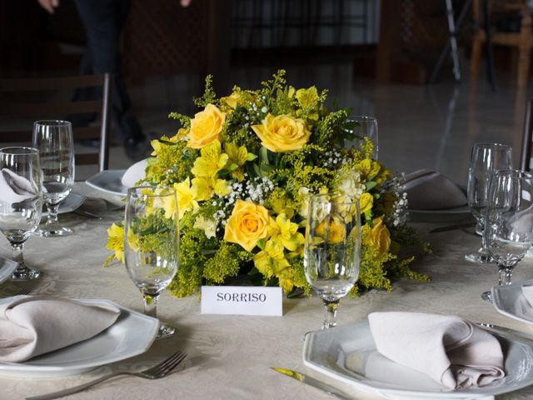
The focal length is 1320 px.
required jaw opening for the wine glass at pixel 151,245	0.06 m
the wine glass at pixel 151,245 longest visible dimension	0.16 m
